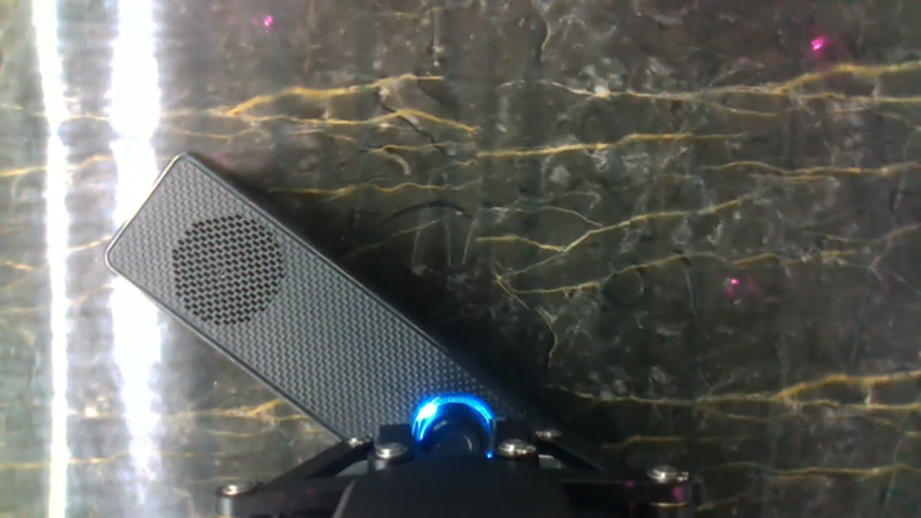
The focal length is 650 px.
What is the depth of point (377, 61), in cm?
30.5
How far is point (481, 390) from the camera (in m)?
0.259
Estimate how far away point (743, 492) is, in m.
0.327
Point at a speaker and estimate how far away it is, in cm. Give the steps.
Pixel: (219, 264)
Edges: (272, 389), (354, 279)
Size in pixels = sqrt((354 - 272)^2 + (389 - 279)^2) = 137 px
Actual size: about 5.4 cm
Distance = focal length * actual size / size in pixels = 650 * 5.4 / 137 = 25.6 cm
